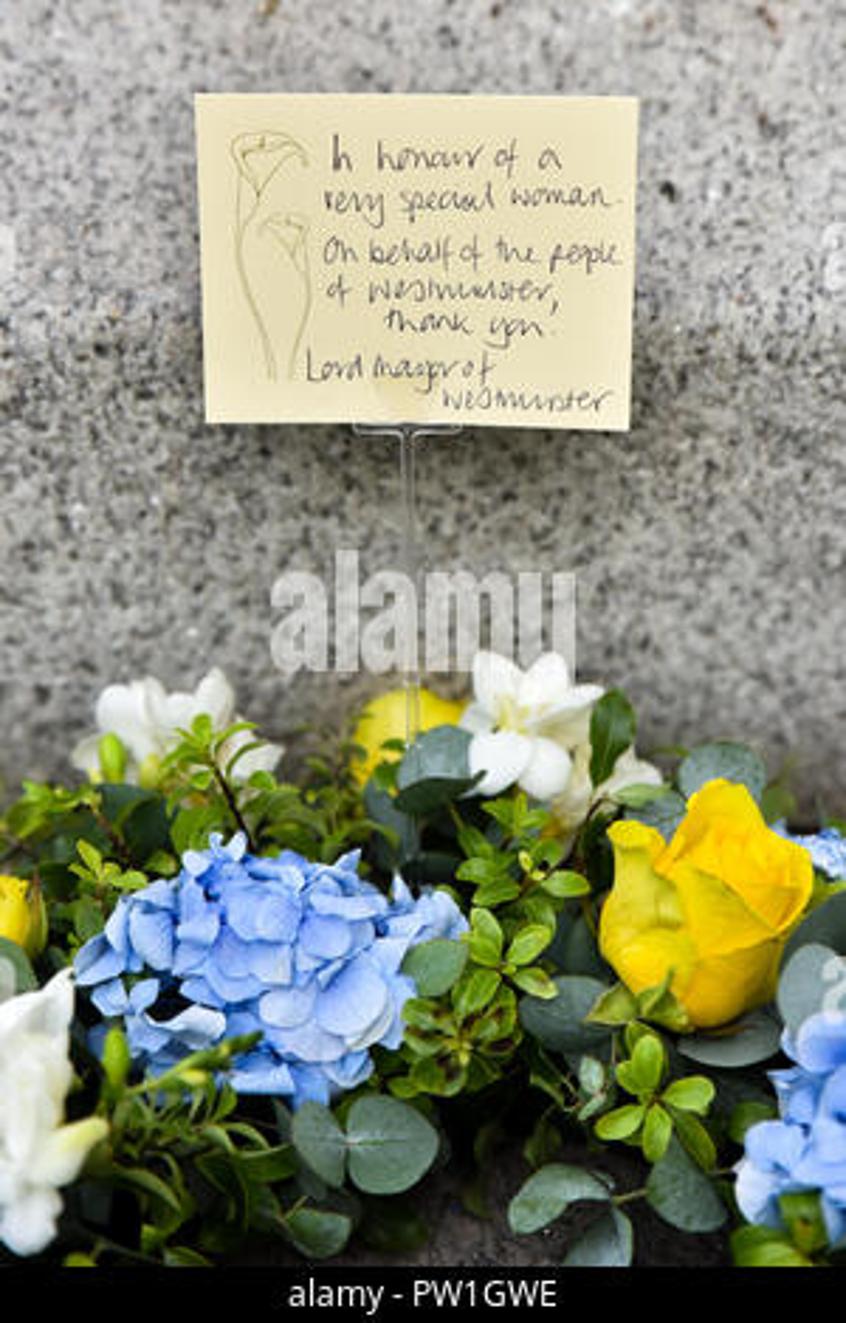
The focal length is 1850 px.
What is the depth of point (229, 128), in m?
0.478
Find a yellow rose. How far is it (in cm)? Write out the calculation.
Pixel: (706, 904)
Endpoints: (678, 1000), (740, 785)
Apparent size = √((740 - 678)² + (1000 - 785)²) = 224 px
Real size ≈ 5.0 cm
Distance = focal length · real size / apparent size = 1850 · 5.0 / 224 = 41.3 cm
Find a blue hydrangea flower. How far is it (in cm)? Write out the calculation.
Pixel: (263, 966)
Endpoints: (77, 968), (466, 926)
Apparent size = √((466 - 77)² + (968 - 926)²) = 391 px
Real size ≈ 8.9 cm
Distance = focal length · real size / apparent size = 1850 · 8.9 / 391 = 42.1 cm
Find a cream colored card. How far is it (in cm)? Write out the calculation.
Pixel: (418, 255)
Endpoints: (204, 249), (633, 266)
Apparent size = √((633 - 204)² + (266 - 249)²) = 429 px
Real size ≈ 11.2 cm
Distance = focal length · real size / apparent size = 1850 · 11.2 / 429 = 48.3 cm
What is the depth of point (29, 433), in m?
0.518
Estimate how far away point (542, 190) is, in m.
0.482
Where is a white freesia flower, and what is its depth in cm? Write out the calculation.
Pixel: (164, 720)
Endpoints: (97, 723), (280, 748)
Apparent size = √((280 - 97)² + (748 - 723)²) = 185 px
Real size ≈ 5.1 cm
Distance = focal length · real size / apparent size = 1850 · 5.1 / 185 = 51.0 cm
